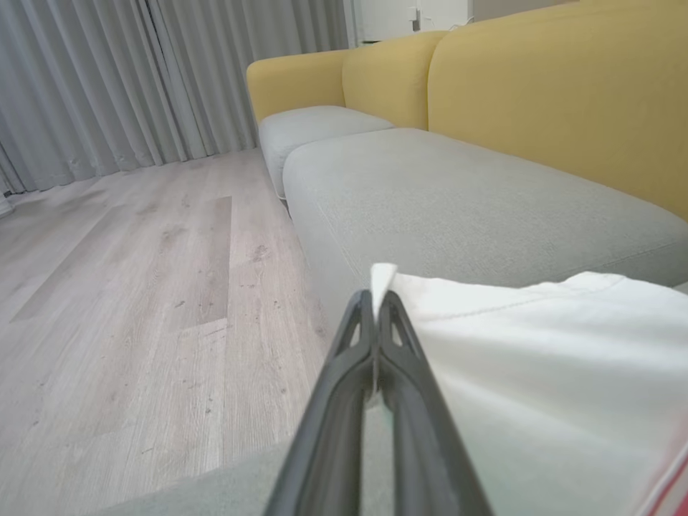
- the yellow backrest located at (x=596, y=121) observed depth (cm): 67.2
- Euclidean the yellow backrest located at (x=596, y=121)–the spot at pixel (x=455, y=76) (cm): 59.7
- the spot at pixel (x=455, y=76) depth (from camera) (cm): 115.3
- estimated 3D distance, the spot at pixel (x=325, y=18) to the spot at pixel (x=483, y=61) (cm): 250.6
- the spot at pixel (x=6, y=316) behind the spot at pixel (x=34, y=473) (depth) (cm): 55.0
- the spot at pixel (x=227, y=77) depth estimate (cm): 298.6
